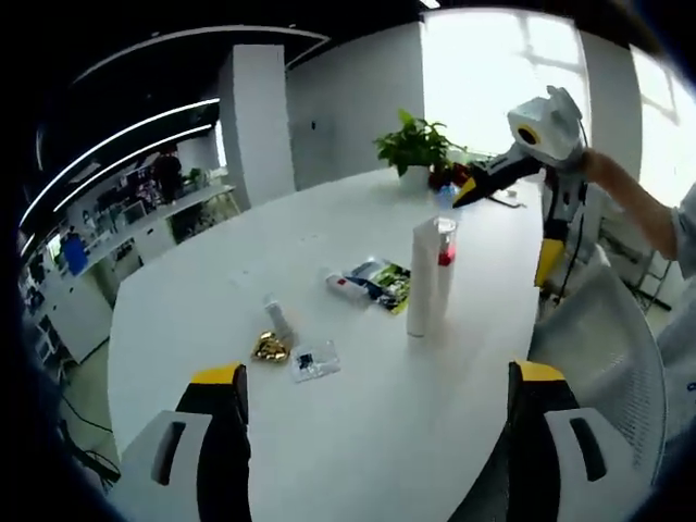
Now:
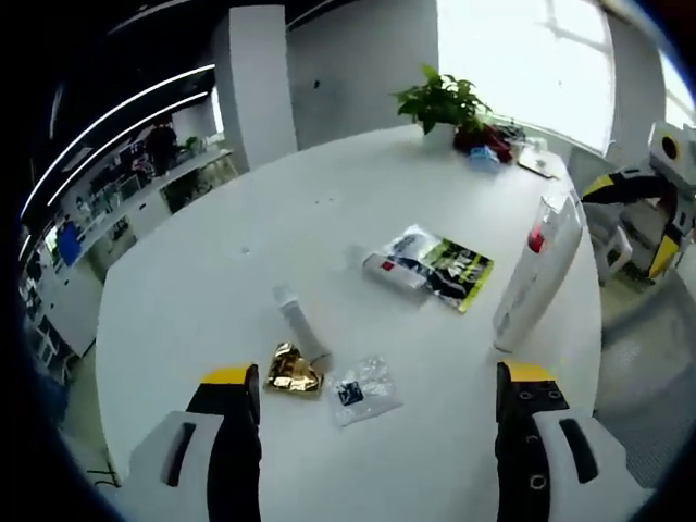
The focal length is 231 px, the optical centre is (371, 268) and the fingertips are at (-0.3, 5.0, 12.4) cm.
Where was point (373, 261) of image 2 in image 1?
[333, 279]
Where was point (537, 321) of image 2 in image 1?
[442, 315]
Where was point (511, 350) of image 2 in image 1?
[422, 335]
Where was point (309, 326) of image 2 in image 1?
[284, 318]
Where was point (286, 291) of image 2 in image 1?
[271, 297]
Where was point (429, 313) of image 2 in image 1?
[370, 315]
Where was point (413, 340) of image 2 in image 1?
[355, 331]
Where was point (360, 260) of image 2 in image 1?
[324, 278]
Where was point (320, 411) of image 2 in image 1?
[284, 372]
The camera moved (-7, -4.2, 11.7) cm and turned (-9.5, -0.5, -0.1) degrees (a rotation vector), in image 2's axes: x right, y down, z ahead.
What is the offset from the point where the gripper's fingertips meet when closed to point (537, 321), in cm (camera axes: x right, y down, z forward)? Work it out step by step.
Same point in image 1: (442, 315)
Lens distortion: too large to triangulate
Depth by eye ~ 15.0 cm
Right of the camera ~ 13.7 cm
Down from the camera ~ 4.3 cm
Offset = (right, down, depth) - fingertips = (13.7, 4.3, 15.0) - (-0.3, 5.0, 12.4) = (14.0, -0.7, 2.6) cm
Between the fingers? no
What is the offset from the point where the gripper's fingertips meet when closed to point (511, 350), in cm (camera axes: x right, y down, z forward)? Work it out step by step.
Same point in image 1: (422, 335)
Lens distortion: too large to triangulate
Depth by eye ~ 18.5 cm
Right of the camera ~ 13.7 cm
Down from the camera ~ 8.0 cm
Offset = (right, down, depth) - fingertips = (13.7, 8.0, 18.5) - (-0.3, 5.0, 12.4) = (14.0, 3.0, 6.1) cm
Between the fingers? no
